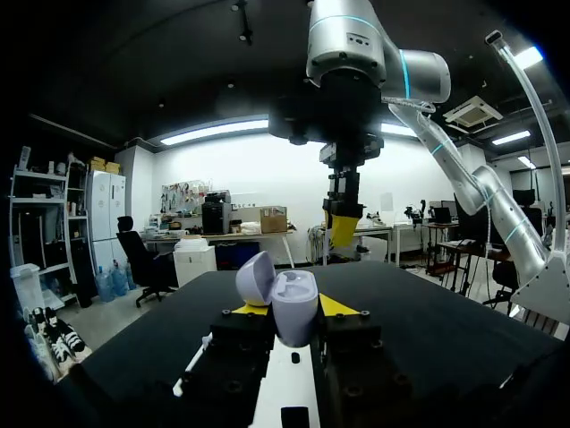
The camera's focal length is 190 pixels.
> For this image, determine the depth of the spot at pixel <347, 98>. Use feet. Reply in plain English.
From where the picture was taken, the spot at pixel <347, 98> is about 0.5 feet away.
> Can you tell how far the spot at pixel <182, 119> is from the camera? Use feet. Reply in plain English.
The camera depth at the spot at pixel <182, 119> is 9.1 feet.
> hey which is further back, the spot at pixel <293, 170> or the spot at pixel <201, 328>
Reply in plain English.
Comparing the spot at pixel <201, 328> and the spot at pixel <293, 170>, the more distant object is the spot at pixel <293, 170>.
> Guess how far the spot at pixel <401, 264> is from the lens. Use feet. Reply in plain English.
The camera sees the spot at pixel <401, 264> at a depth of 9.2 feet.
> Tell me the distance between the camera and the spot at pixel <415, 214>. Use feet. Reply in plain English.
In camera coordinates, the spot at pixel <415, 214> has a depth of 8.1 feet.
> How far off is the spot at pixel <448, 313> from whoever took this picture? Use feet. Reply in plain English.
The z-distance from the camera to the spot at pixel <448, 313> is 0.7 feet.
